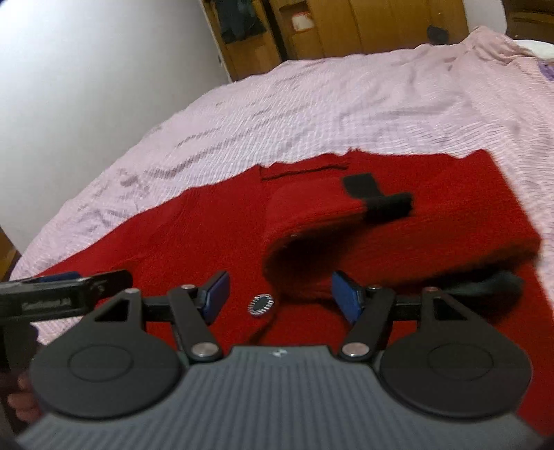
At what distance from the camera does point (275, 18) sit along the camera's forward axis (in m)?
2.57

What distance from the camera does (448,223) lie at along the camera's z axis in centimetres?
16.0

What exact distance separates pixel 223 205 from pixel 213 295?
0.25 meters

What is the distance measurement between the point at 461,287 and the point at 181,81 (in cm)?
304.0

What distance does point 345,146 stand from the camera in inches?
14.46

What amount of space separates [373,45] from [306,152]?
8.070ft

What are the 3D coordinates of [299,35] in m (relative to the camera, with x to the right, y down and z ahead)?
(0.202, -1.940, 2.353)

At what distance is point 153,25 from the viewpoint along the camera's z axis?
1970mm

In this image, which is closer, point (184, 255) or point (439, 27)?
point (184, 255)

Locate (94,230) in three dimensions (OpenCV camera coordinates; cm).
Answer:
(-38.6, 3.7, 43.4)

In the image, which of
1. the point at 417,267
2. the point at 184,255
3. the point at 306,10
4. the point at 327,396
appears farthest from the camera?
the point at 306,10

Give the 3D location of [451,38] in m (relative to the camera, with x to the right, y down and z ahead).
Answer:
(1.714, -1.752, 1.730)

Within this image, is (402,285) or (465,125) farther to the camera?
(465,125)

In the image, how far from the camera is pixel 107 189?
0.59 meters

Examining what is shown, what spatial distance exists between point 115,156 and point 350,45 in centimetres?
241.8

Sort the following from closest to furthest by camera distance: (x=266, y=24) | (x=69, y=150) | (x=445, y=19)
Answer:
(x=69, y=150) < (x=445, y=19) < (x=266, y=24)

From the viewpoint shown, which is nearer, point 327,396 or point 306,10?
point 327,396

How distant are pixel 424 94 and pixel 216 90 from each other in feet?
4.08

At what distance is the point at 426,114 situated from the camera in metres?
0.38

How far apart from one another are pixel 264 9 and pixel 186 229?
3279mm

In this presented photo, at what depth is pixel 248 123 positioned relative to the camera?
0.60m

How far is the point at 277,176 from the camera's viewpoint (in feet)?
1.17

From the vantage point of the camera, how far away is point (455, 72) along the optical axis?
54.7cm
